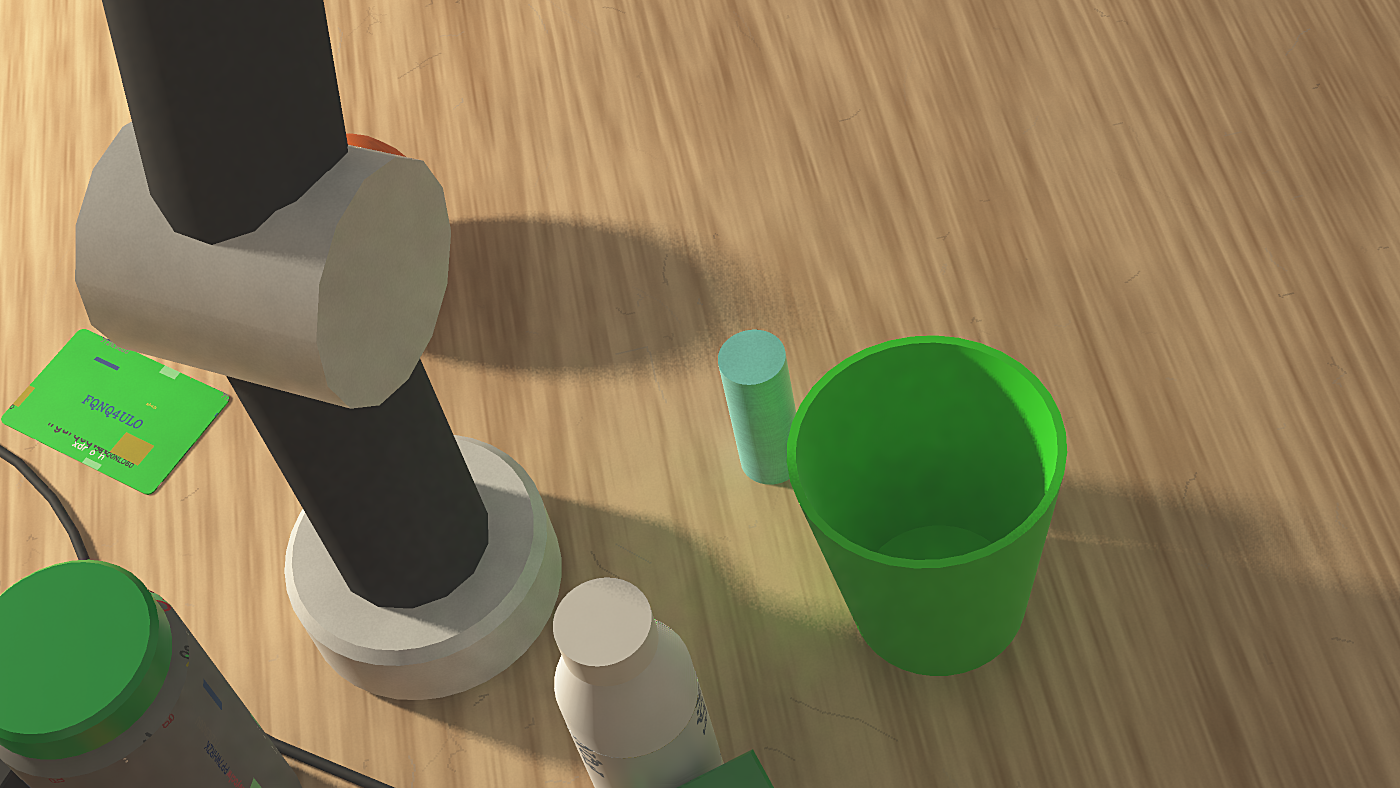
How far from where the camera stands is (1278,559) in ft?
2.279

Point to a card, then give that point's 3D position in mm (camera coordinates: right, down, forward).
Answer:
[115,411], at (-243, 7, 809)

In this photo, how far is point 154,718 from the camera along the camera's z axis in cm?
57.8

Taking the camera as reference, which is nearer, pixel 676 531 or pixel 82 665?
pixel 82 665

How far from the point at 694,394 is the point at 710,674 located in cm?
12.4

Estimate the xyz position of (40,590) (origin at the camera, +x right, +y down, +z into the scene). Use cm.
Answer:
(-19.9, 5.9, 58.8)

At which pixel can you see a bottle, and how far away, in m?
(629, 691), 0.588 m

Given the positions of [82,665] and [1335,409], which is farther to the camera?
[1335,409]

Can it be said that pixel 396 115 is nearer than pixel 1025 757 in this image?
No

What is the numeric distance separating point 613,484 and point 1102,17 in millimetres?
311

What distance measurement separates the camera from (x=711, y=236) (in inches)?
32.25

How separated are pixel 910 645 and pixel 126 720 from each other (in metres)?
0.257

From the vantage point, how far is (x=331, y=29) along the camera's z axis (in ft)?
3.041

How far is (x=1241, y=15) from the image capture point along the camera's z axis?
0.849 meters

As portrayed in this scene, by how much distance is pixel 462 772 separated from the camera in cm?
69.2

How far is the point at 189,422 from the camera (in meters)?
0.800

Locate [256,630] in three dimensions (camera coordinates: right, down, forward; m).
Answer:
(-0.168, 0.090, 0.738)

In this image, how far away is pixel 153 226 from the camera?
0.548 metres

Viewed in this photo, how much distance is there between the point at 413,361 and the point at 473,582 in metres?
0.130
